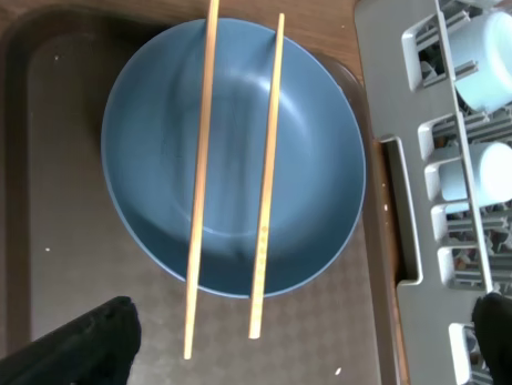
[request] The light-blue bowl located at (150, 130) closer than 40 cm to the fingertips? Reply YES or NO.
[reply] YES.
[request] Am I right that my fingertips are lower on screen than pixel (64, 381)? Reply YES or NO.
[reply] NO.
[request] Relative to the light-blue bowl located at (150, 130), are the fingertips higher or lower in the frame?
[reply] Lower.
